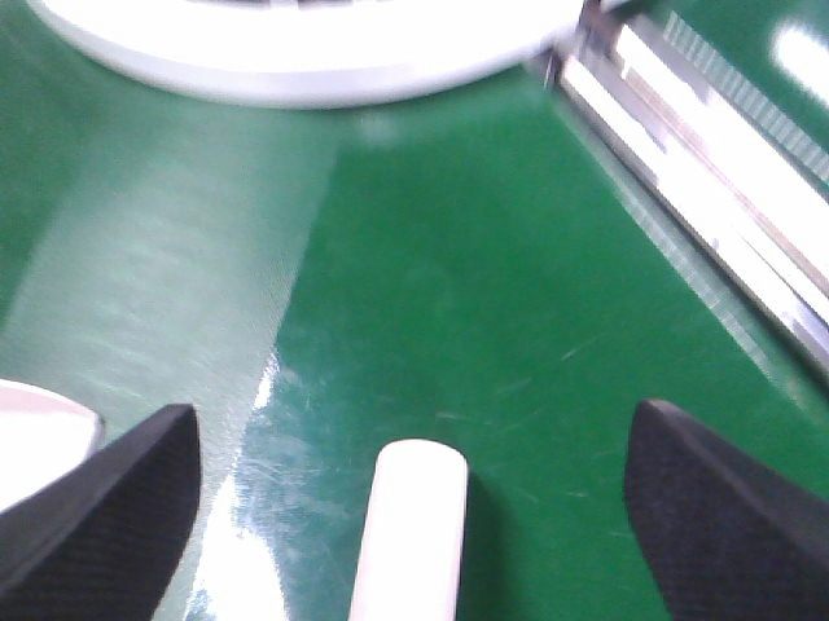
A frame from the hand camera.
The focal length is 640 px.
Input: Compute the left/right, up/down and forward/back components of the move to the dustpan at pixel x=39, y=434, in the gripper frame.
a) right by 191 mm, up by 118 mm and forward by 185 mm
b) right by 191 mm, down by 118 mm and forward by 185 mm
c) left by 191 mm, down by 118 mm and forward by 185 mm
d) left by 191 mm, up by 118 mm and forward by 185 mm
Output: c) left by 191 mm, down by 118 mm and forward by 185 mm
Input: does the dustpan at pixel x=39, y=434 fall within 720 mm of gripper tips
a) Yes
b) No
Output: a) Yes
